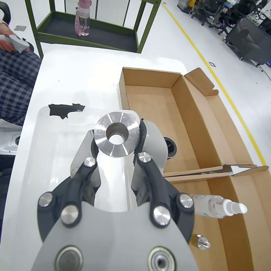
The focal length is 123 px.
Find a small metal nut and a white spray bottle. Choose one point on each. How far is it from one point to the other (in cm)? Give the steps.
Small metal nut: at (200, 242), depth ≈ 21.7 cm
White spray bottle: at (215, 205), depth ≈ 19.9 cm
Gap across the image ≈ 8.8 cm
Depth gap = 21.7 - 19.9 = 1.8 cm
Straight-line distance = √(gap across the image² + depth gap²) = √(8.8² + 1.8²) = 9.0 cm
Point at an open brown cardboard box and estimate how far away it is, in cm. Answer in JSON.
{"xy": [156, 108], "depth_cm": 40.5}
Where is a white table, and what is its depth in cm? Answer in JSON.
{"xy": [84, 67], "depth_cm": 43.7}
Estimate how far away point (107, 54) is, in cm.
49.1
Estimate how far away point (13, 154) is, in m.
0.467
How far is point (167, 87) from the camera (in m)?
0.456
